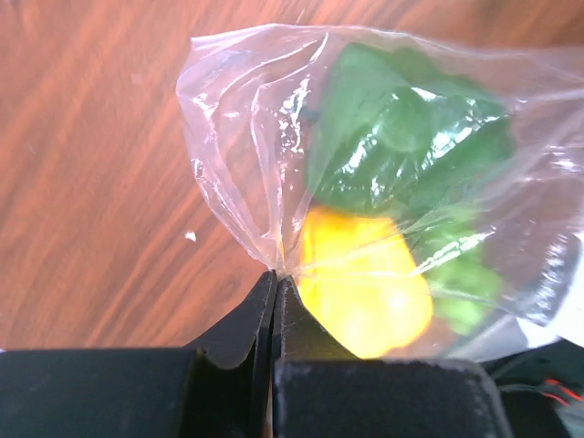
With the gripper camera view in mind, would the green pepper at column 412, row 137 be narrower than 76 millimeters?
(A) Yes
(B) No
B
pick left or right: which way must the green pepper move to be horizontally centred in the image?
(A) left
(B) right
A
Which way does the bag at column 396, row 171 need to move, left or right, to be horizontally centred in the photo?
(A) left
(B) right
A
